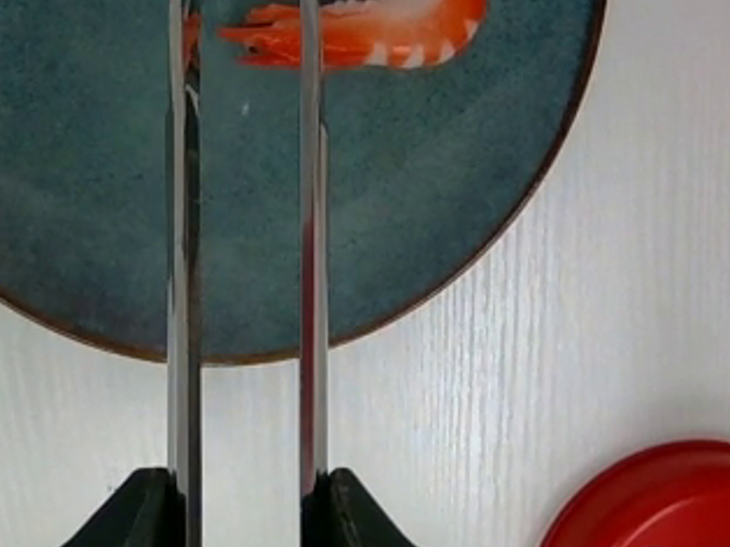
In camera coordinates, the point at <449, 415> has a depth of 12.0 inches.
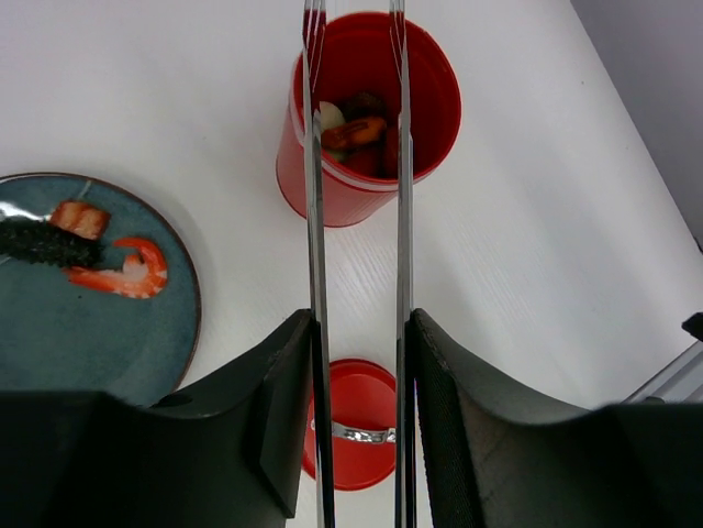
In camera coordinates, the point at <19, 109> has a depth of 13.3 inches.
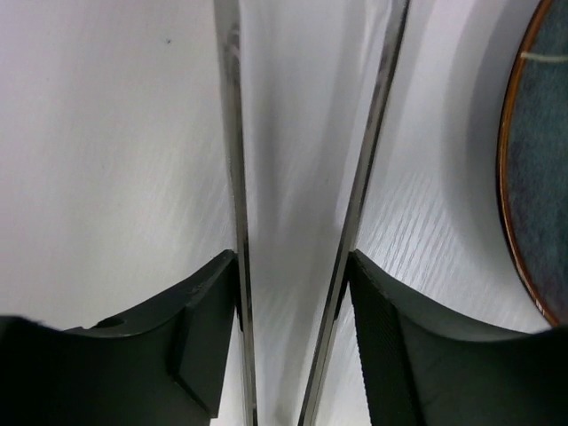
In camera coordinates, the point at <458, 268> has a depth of 6.2 inches.
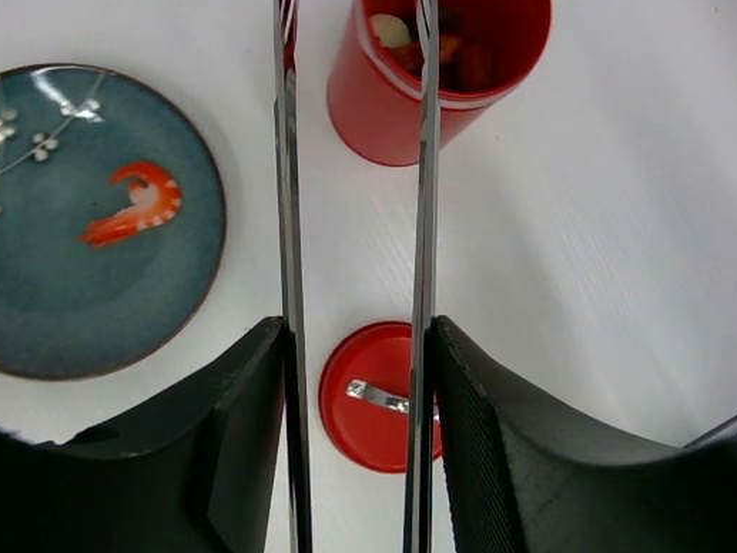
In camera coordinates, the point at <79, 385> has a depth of 14.9 inches.
